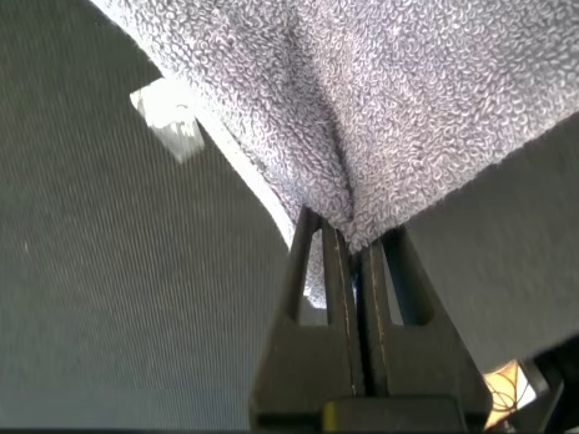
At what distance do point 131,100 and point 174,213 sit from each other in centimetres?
4.9

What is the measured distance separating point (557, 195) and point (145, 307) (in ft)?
0.638

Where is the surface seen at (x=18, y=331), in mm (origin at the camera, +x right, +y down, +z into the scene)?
(-148, 62, 226)

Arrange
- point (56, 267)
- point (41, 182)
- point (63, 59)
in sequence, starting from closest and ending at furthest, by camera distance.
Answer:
point (63, 59), point (41, 182), point (56, 267)

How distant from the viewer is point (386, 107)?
0.116 meters

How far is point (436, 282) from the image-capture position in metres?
0.183

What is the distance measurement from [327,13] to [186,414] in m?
0.245

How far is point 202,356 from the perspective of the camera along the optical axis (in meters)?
0.224

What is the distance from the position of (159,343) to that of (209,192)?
103 millimetres

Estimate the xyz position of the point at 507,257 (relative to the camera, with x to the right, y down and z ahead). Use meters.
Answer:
(0.096, 0.018, 0.172)

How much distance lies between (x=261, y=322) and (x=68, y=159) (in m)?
0.115

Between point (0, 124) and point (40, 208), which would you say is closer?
point (0, 124)

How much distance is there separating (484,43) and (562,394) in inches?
10.92

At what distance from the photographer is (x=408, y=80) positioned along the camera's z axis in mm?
114

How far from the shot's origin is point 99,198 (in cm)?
17.4

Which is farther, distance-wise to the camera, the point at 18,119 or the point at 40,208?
the point at 40,208

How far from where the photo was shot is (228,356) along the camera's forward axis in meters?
0.223

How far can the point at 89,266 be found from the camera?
19.5 centimetres

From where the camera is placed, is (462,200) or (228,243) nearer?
(462,200)

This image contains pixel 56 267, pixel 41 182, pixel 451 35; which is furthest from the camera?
pixel 56 267

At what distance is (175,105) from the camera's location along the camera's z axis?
14.8 cm

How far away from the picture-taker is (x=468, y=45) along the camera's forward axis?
0.109m

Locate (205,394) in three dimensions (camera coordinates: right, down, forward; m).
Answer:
(-0.050, 0.106, 0.244)
